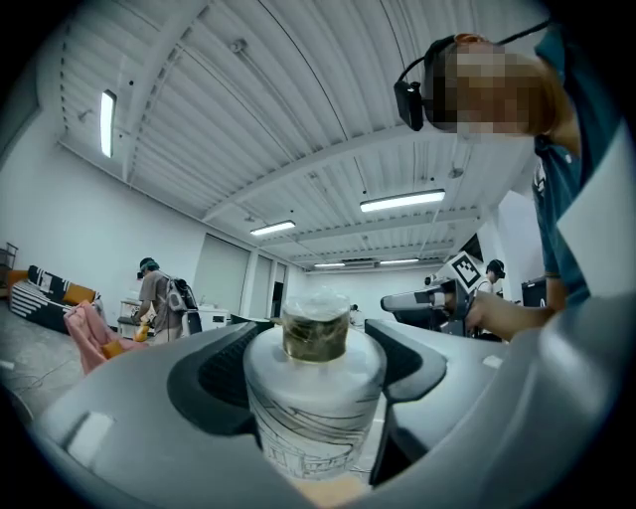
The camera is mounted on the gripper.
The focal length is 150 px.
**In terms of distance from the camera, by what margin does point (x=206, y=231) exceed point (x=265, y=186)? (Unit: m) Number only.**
1.30

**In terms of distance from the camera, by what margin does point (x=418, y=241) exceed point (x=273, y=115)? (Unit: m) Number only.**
2.55

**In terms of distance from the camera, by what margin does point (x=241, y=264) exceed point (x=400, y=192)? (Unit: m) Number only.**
2.16

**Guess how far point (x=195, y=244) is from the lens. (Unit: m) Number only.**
2.97

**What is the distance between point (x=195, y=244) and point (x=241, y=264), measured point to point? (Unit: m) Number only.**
1.53

